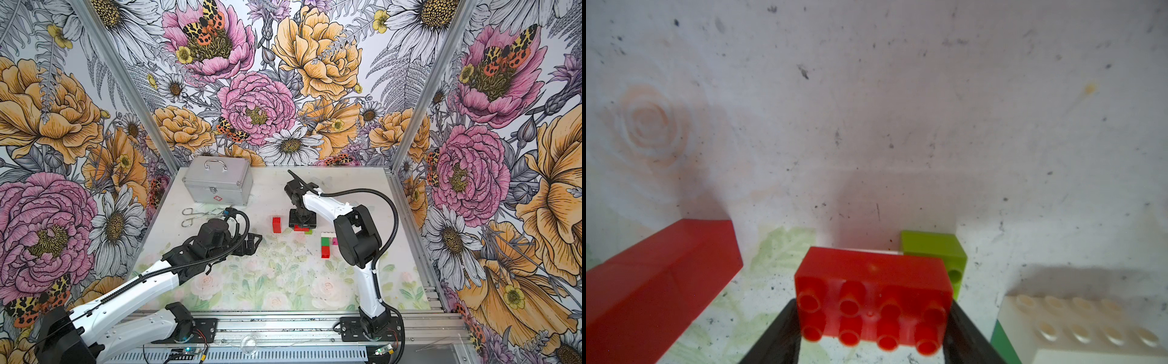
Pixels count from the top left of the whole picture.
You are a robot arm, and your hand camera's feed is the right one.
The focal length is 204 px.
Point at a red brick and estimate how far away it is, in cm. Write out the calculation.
Position in the image: (870, 280)
Edge pixels: (796, 294), (950, 309)
Span in the image = sqrt((950 - 796)^2 + (309 - 294)^2) = 155 px
Physical span: about 6.1 cm
Depth = focal length * physical span / span in the image = 204 * 6.1 / 155 = 8.0 cm
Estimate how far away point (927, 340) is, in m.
0.080
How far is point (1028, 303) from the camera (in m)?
0.120
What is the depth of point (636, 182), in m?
0.120
